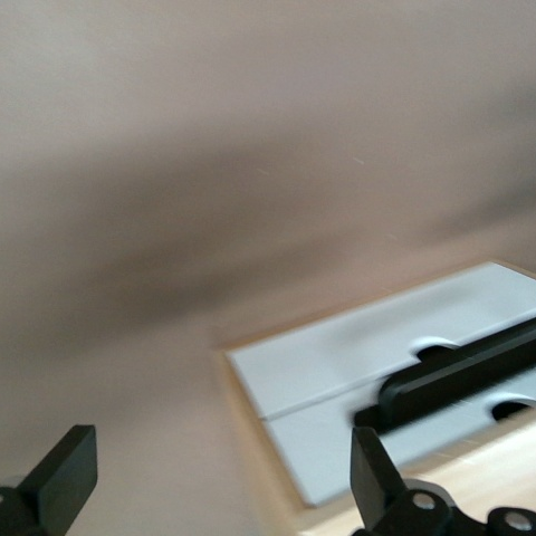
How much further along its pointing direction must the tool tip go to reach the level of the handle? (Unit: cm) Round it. about 16 cm
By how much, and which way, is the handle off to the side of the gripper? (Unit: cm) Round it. right by 17 cm
